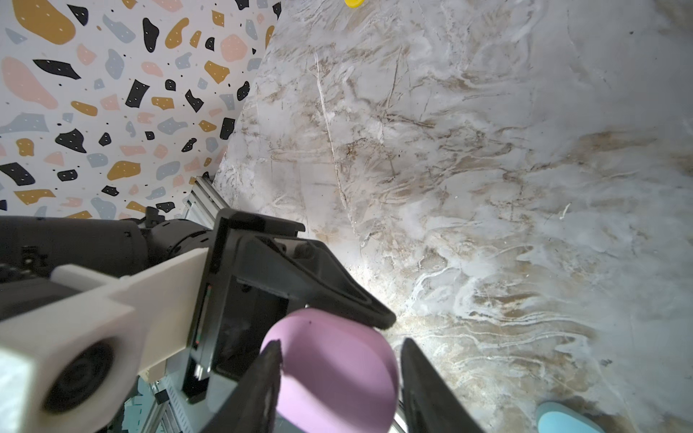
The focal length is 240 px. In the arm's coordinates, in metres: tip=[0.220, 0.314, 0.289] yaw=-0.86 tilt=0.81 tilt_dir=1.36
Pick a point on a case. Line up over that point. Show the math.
Case: pixel (338, 374)
Where the gripper would land: (338, 352)
Offset right in the image ≈ 0.000 m
Offset up in the image ≈ -0.006 m
Image right, in the arm's axes = (cos(yaw), sin(yaw)) = (cos(-0.86), sin(-0.86)) = (0.652, -0.758)
Image up, in the arm's axes = (-sin(yaw), cos(yaw)) = (0.758, 0.652)
Move = offset right * image right + offset up * image up = 0.000 * (0.652, -0.758) + (-0.006) * (0.758, 0.652) = (-0.005, -0.004) m
Goal = tip + move = (0.220, 0.314) + (-0.005, -0.004) = (0.215, 0.310) m
Distance to move = sqrt((-0.005)^2 + (-0.004)^2) = 0.006 m
Already lined up (within 0.02 m)? 0.006 < 0.02, so yes
